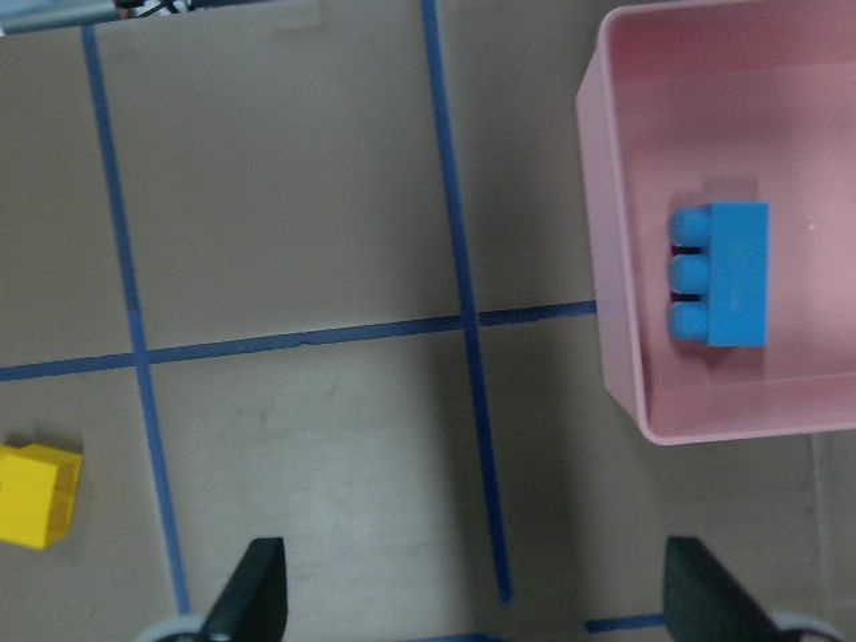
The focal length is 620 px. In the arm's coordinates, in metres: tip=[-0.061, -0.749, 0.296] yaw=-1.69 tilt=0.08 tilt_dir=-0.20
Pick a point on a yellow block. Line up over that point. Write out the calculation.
Yellow block: pixel (40, 475)
Spot straight below the gripper: (449, 386)
Offset right in the picture ≈ -0.296 m
Offset up in the picture ≈ -0.057 m
Picture right, in the arm's axes = (cos(yaw), sin(yaw)) = (cos(-1.69), sin(-1.69)) = (-0.119, -0.993)
Picture up, in the arm's axes = (-sin(yaw), cos(yaw)) = (0.993, -0.119)
Move = offset right × picture right + offset up × picture up = -0.296 × (-0.119, -0.993) + (-0.057) × (0.993, -0.119) = (-0.021, 0.301) m
New position = tip + move = (-0.061, -0.749) + (-0.021, 0.301) = (-0.082, -0.448) m
Distance to move = √((-0.021)² + 0.301²) = 0.302 m
Lined up before moving (within 0.02 m)? 0.302 ≥ 0.02, so no
